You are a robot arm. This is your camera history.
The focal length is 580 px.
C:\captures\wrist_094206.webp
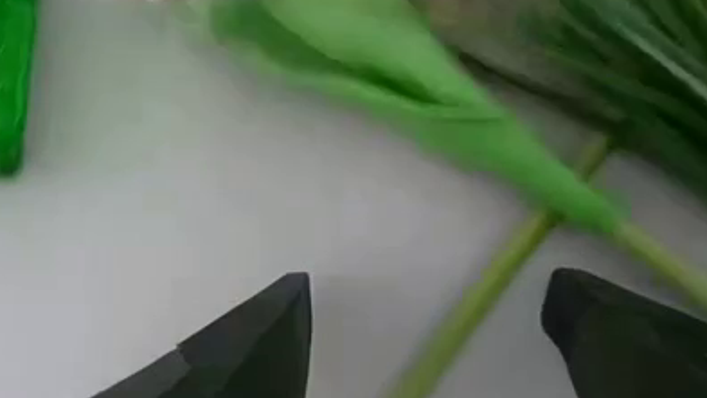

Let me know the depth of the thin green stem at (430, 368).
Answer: 108 mm
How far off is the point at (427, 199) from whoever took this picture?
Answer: 104 mm
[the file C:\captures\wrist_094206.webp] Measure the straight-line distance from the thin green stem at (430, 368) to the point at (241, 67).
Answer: 68 mm
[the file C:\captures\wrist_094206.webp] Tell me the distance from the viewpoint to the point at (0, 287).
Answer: 128 mm
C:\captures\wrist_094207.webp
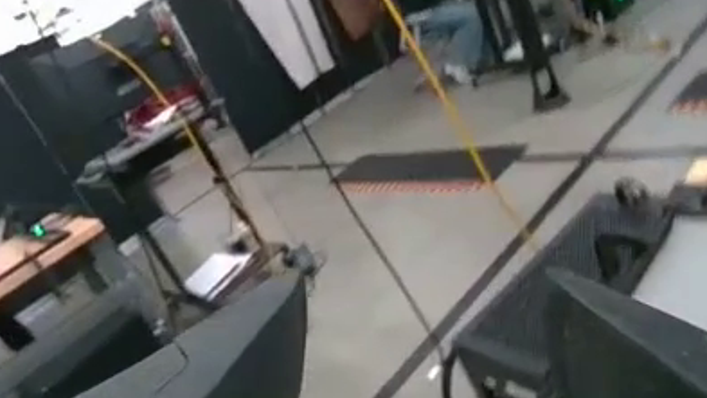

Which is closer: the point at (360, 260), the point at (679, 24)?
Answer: the point at (360, 260)
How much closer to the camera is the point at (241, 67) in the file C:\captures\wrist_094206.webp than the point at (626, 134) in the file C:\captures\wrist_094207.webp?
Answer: 2899 mm
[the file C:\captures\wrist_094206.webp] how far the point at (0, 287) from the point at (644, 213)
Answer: 131 mm
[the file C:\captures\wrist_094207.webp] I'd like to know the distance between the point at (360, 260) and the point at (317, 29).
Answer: 3265 mm
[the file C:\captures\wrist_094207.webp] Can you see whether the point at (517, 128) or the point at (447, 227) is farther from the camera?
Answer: the point at (517, 128)
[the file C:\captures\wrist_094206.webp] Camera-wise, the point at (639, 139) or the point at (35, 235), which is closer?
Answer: the point at (639, 139)
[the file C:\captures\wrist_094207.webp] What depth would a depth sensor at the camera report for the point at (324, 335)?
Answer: 2643 mm
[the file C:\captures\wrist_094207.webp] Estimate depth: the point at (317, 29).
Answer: 5706 mm
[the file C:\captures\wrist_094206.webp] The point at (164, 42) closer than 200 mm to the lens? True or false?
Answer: true
